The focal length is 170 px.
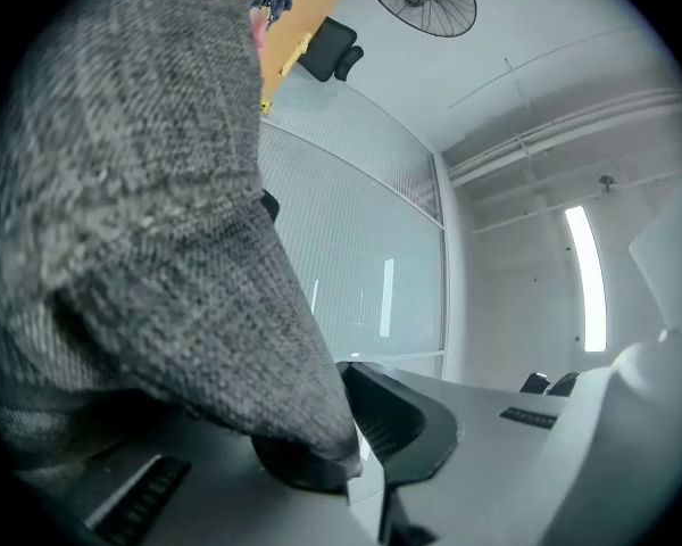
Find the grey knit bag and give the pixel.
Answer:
[155, 250]

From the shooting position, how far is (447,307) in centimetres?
127.8

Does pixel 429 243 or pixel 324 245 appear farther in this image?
pixel 429 243

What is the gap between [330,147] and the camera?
0.881 m

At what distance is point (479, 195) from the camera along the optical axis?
187.3 cm

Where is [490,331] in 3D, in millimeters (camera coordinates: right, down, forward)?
(1874, 734, 1663)

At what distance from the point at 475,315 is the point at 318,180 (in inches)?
82.10

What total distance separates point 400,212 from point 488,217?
175.0 cm

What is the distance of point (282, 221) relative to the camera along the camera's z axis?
711mm

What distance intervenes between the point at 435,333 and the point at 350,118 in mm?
1757

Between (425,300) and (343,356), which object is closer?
(343,356)

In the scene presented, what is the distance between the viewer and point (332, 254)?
2.683 ft

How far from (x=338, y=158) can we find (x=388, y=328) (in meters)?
1.033

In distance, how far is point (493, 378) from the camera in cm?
144.8

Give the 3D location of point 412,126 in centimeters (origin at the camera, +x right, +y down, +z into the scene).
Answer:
(74.7, -158.3, 143.7)

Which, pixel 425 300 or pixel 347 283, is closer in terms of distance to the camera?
pixel 347 283

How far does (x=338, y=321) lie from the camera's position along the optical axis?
790 mm

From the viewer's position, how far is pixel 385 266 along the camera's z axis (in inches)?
38.93
